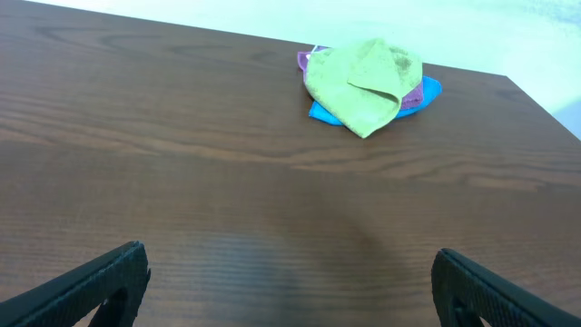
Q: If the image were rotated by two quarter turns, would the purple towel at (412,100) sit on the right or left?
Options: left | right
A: left
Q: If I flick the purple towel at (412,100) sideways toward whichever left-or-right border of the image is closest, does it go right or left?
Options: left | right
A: right
